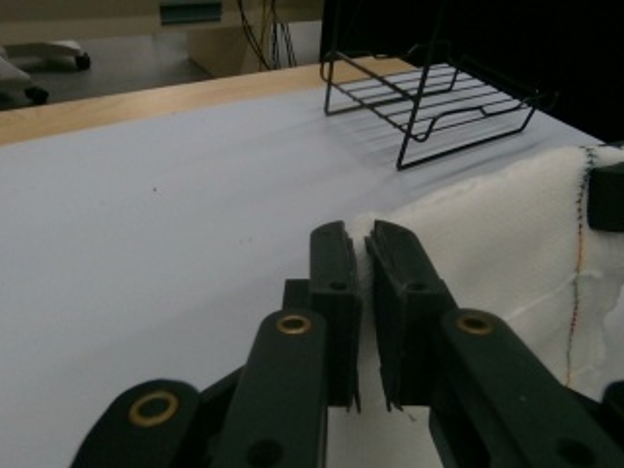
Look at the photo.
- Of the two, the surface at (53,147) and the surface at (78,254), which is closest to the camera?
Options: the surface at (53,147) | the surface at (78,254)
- the surface at (78,254)
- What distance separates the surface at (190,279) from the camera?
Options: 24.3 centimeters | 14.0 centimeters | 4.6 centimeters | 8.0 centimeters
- 24.3 centimeters
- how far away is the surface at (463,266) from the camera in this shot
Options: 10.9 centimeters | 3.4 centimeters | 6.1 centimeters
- 10.9 centimeters
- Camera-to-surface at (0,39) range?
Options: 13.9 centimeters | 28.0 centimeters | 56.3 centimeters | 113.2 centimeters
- 113.2 centimeters
